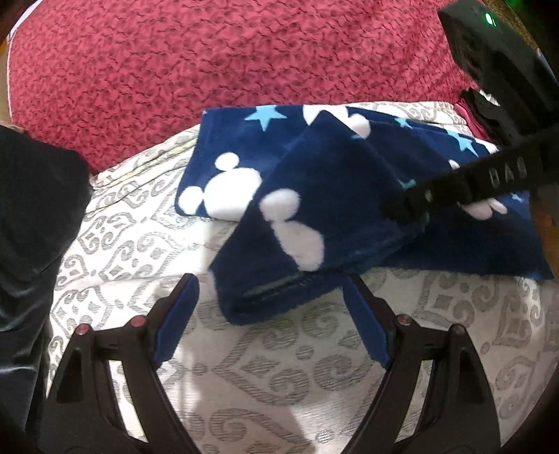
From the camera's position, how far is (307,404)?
0.317ft

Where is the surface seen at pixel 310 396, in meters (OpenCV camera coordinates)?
(0.024, 0.108, 0.100)

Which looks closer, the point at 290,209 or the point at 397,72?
the point at 290,209

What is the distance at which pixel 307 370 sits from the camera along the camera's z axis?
0.370ft

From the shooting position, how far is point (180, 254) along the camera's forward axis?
18.2 centimetres

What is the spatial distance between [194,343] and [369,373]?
12.3cm

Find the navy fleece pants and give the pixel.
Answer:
[332, 196]

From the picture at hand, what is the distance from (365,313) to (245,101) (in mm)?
287

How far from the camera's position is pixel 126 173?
0.27 m

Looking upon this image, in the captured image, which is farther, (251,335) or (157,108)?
(157,108)

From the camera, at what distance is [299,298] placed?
0.13 m

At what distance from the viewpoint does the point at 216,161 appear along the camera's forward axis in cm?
23.9

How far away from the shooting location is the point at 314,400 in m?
0.10

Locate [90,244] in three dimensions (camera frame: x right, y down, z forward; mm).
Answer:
(-239, 28, 207)

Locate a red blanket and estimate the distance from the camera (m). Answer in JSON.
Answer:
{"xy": [227, 59], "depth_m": 0.211}

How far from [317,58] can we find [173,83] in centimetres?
19.8

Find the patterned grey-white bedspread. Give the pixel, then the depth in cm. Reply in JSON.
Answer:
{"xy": [280, 377], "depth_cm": 11.2}

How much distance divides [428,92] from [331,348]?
46.0 cm

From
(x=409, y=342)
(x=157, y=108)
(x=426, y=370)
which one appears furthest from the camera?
(x=157, y=108)

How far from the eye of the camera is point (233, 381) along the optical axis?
4.42 inches
